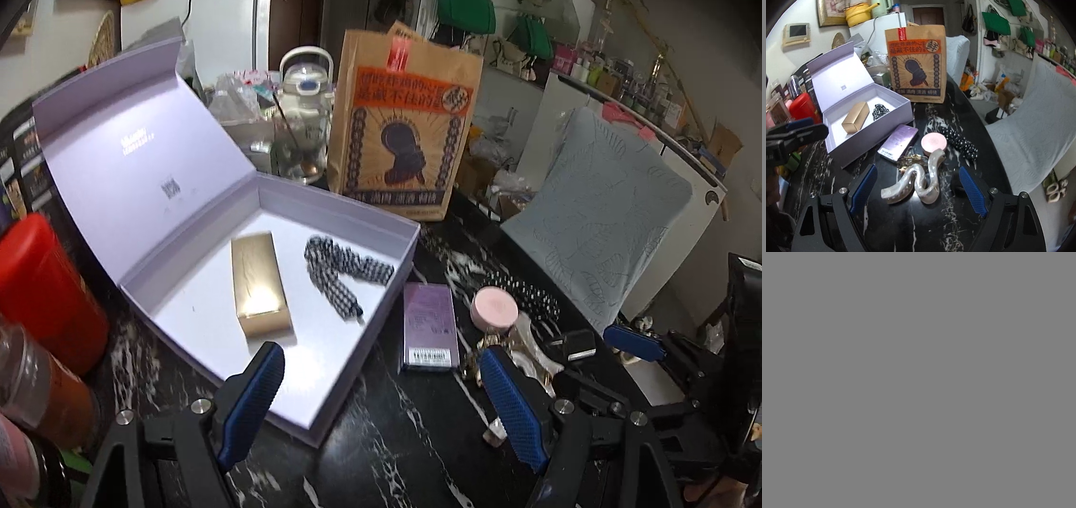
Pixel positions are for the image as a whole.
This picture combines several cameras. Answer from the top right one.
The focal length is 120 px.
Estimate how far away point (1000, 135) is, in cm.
55.7
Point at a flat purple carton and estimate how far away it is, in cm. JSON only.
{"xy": [898, 142], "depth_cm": 24.6}
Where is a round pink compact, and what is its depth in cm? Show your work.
Position in the image: (934, 143)
Endpoints: (922, 147), (946, 138)
Size in pixels = √((946 - 922)² + (147 - 138)²) = 26 px
Actual size ≈ 5.0 cm
Depth = focal length · actual size / size in pixels = 120 · 5.0 / 26 = 23.1 cm
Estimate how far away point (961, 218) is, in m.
0.14
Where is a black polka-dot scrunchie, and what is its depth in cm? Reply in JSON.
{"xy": [961, 144], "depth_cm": 22.0}
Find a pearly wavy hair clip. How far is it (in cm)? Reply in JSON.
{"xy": [915, 182], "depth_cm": 16.5}
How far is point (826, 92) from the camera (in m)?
0.32
